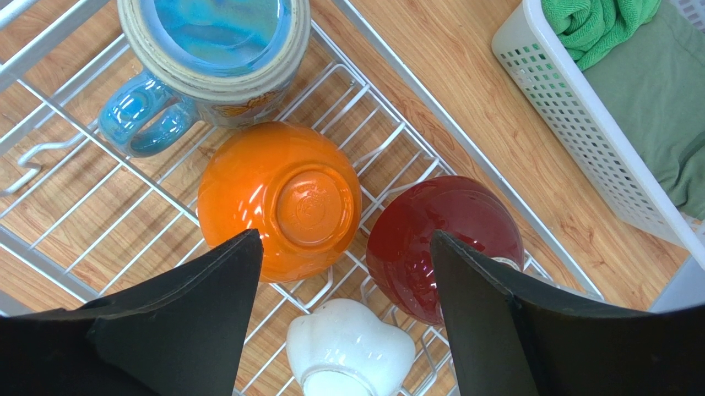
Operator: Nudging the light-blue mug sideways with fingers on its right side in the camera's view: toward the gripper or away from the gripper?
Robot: away from the gripper
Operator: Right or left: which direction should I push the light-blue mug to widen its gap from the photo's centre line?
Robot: left
